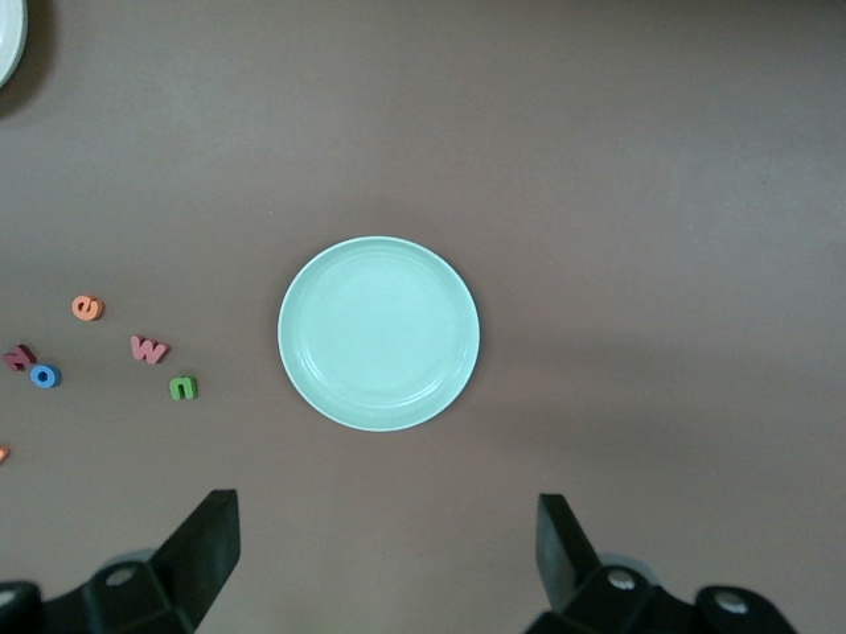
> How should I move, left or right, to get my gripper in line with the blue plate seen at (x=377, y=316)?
Left.
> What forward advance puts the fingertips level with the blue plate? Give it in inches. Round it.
Roughly 14 in.
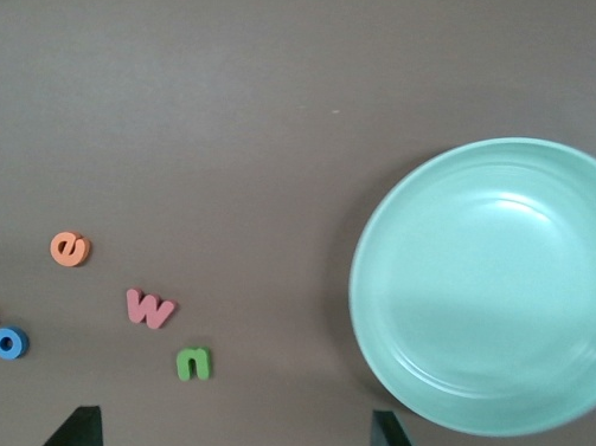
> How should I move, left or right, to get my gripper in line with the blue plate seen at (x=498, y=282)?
Right.
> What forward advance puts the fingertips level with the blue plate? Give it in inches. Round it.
Roughly 6 in.
